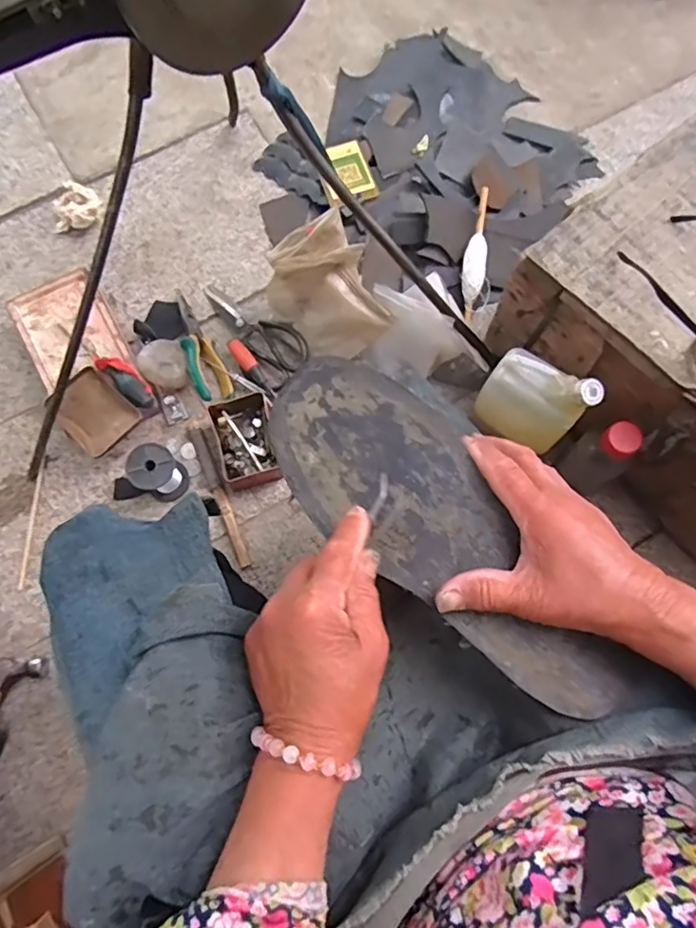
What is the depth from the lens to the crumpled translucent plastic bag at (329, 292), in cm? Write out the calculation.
Edge pixels: (286, 235), (368, 347)
True span parallel to the image plane ≈ 19.0 cm
Apparent span = sqrt((368 - 286)^2 + (347 - 235)^2) = 139 px
Focal length ≈ 570 px
Depth = focal length * true span / apparent span = 570 * 19.0 / 139 = 77.9 cm
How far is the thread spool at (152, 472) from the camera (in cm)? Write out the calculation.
Edge pixels: (127, 457), (188, 487)
True span parallel to the image plane ≈ 9.0 cm
Apparent span = sqrt((188 - 127)^2 + (487 - 457)^2) = 68 px
Depth = focal length * true span / apparent span = 570 * 9.0 / 68 = 75.4 cm
